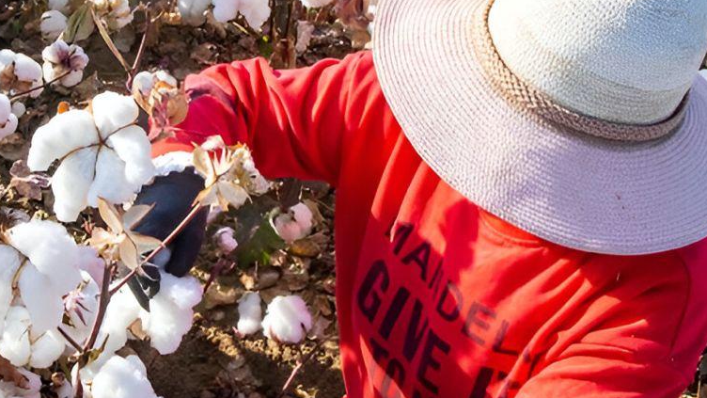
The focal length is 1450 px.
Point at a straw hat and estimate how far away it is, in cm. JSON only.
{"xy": [566, 93], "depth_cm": 136.3}
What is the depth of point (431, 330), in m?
1.642
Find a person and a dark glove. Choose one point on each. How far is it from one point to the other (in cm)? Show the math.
Person: at (491, 232), depth ~ 156.2 cm
Dark glove: at (164, 229), depth ~ 148.1 cm
Difference in the image plane ~ 35.0 cm
Depth difference = 156.2 - 148.1 = 8.1 cm
Total distance = sqrt(difference in the image plane**2 + depth difference**2) = sqrt(35.0**2 + 8.1**2) = 35.9 cm
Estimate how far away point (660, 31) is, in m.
1.321
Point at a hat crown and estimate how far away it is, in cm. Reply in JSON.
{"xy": [604, 26], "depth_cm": 131.8}
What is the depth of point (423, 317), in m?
1.650
